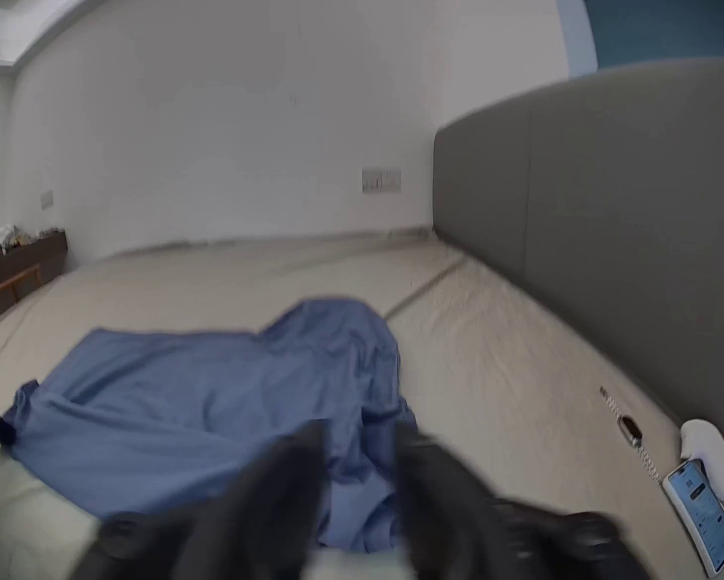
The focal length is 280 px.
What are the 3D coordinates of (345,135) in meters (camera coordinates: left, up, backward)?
(0.078, 0.704, -1.162)

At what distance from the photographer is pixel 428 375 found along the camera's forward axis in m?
0.364

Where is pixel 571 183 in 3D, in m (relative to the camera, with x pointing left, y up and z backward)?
(-0.387, 0.203, -0.404)

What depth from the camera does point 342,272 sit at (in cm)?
77.3

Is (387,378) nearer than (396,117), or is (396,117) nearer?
(387,378)

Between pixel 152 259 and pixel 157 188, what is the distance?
0.410 metres

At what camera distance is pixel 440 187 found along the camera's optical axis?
3.697 feet

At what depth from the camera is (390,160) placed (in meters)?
1.217

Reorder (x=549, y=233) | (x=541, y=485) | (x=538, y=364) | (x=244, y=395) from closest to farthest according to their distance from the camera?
(x=541, y=485)
(x=244, y=395)
(x=538, y=364)
(x=549, y=233)

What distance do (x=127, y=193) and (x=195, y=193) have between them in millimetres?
455

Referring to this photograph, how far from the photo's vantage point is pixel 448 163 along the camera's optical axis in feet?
3.325

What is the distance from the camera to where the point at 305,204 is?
126.3 centimetres

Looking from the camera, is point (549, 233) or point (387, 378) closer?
point (387, 378)

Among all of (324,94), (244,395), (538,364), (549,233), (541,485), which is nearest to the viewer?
(541,485)

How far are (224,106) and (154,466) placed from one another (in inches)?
55.73

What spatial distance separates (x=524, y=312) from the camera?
0.522 metres

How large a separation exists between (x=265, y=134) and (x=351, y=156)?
412 millimetres

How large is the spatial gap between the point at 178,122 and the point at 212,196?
44.8 centimetres

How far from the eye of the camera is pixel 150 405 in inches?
11.35

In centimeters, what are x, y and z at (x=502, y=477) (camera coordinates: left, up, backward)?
(-13.5, -17.9, -20.9)

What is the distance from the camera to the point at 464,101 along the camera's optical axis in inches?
35.97

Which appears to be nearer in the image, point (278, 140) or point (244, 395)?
point (244, 395)

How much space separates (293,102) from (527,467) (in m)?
1.432
